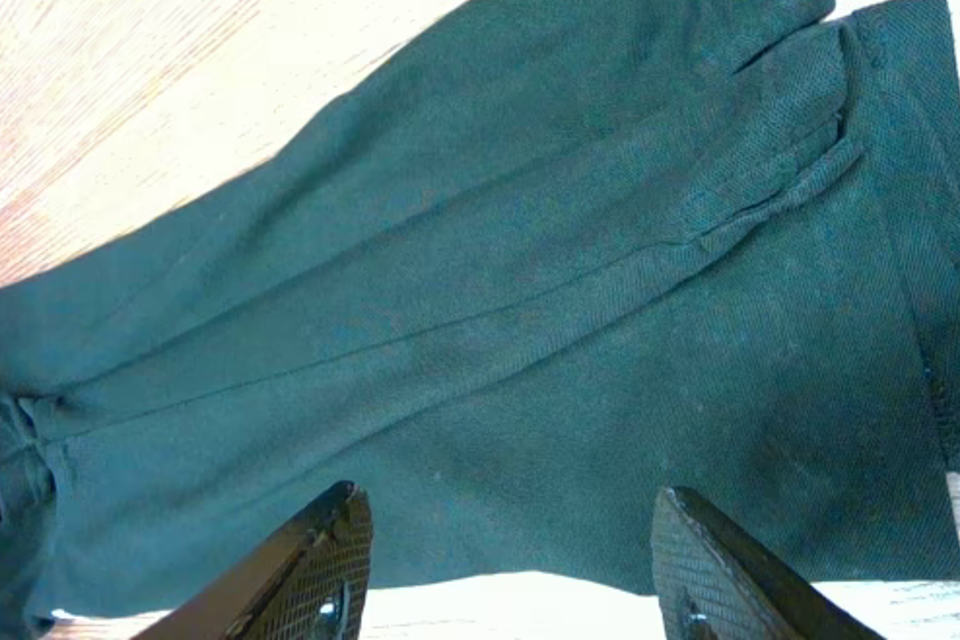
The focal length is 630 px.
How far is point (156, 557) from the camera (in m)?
0.321
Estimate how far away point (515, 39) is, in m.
0.225
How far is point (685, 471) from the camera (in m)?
0.206
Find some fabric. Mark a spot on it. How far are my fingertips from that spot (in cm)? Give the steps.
Where the fingertips would meet: at (508, 519), depth ~ 9.5 cm
Fabric: at (595, 277), depth ~ 21.3 cm
Forward = object depth - fingertip depth = 21.3 - 9.5 = 11.8 cm
Right of the fingertips ~ 2.9 cm
Down from the fingertips ~ -3.8 cm
Straight-line distance = sqrt(forward**2 + right**2 + down**2) = sqrt(11.8**2 + 2.9**2 + (-3.8)**2) = 12.7 cm
